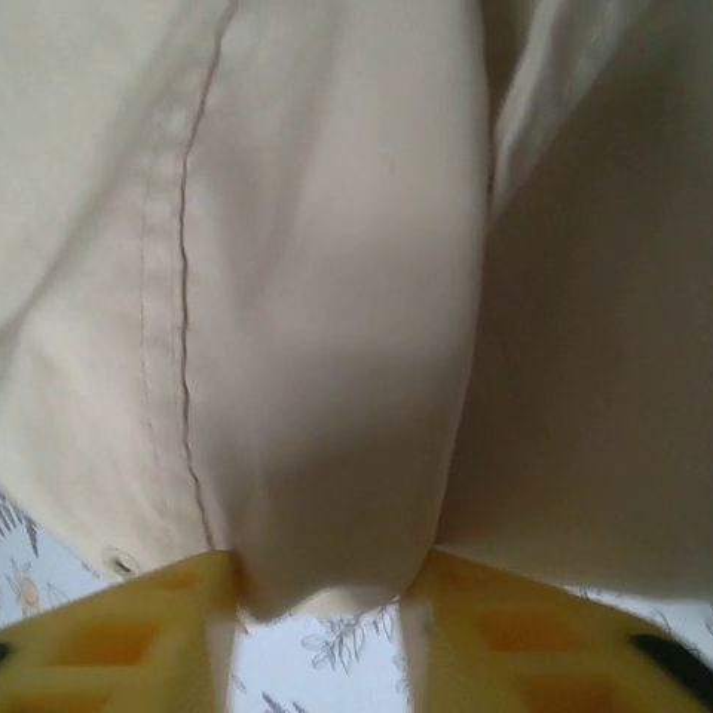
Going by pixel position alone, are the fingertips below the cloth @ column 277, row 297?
Yes.

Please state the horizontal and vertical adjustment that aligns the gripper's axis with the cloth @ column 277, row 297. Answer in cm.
Move the gripper 0.6 centimeters to the left and 4.1 centimeters up.

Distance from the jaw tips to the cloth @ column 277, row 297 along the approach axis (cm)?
About 1.7 centimeters along the axis.

